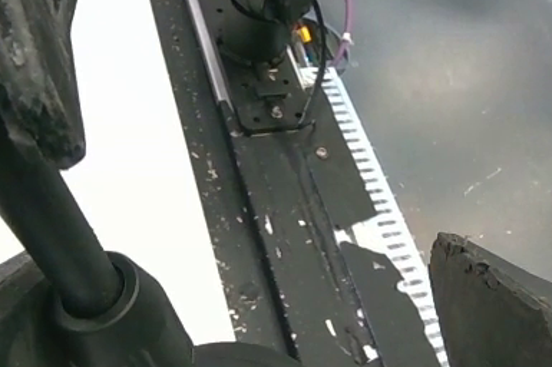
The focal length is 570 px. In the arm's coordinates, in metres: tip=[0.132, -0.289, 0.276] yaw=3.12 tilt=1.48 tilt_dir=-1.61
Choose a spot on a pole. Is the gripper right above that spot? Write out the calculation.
Pole: at (32, 214)
Where the gripper would land: (217, 365)
Offset right in the image ≈ -0.045 m
Offset up in the image ≈ -0.027 m (measured in the arm's xy plane; from this camera angle, the point appears above the landing spot)
Image right, in the arm's axes = (cos(yaw), sin(yaw)) = (cos(3.12), sin(3.12)) = (-1.000, 0.022)
Image up, in the arm's axes = (-sin(yaw), cos(yaw)) = (-0.022, -1.000)
Move = offset right * image right + offset up * image up = -0.045 * (-1.000, 0.022) + (-0.027) * (-0.022, -1.000) = (0.046, 0.026) m
New position = tip + move = (0.132, -0.289) + (0.046, 0.026) = (0.178, -0.263) m
Length of the move = sqrt(0.046^2 + 0.026^2) = 0.053 m
Lined up (within 0.02 m)? 0.053 >= 0.02, so no
